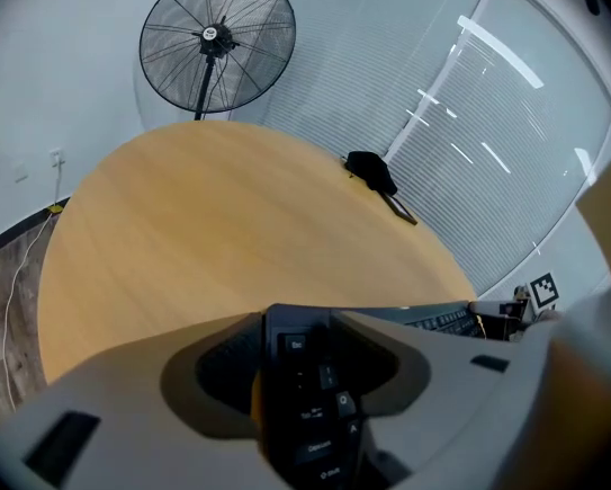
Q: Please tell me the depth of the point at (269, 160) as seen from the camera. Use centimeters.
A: About 32.4 centimeters.
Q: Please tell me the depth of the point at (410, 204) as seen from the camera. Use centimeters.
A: About 82.5 centimeters.
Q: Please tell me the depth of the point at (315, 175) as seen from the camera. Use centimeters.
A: About 38.8 centimeters.
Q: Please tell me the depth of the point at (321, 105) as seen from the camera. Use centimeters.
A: About 74.2 centimeters.
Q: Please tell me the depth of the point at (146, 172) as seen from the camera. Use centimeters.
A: About 14.3 centimeters.
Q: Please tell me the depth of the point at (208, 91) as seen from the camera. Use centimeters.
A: About 60.3 centimeters.
